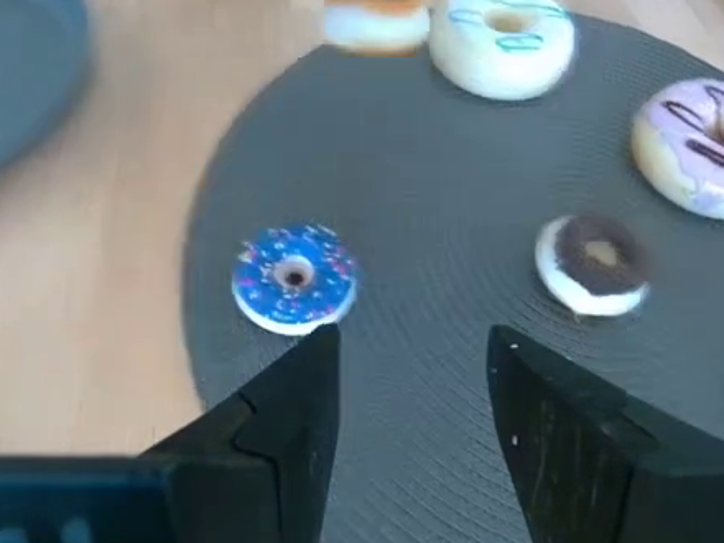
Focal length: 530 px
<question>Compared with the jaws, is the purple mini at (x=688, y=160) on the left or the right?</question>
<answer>Right.</answer>
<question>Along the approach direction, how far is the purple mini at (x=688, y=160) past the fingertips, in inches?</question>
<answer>6.5 inches.</answer>
